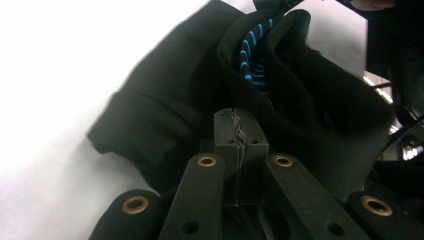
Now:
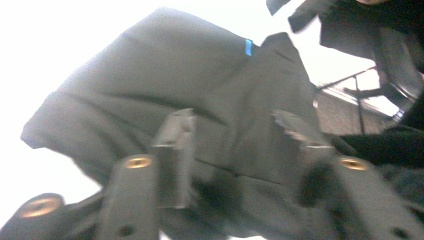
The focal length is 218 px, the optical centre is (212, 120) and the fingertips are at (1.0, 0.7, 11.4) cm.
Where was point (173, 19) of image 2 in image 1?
[222, 14]
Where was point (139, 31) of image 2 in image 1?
[193, 26]
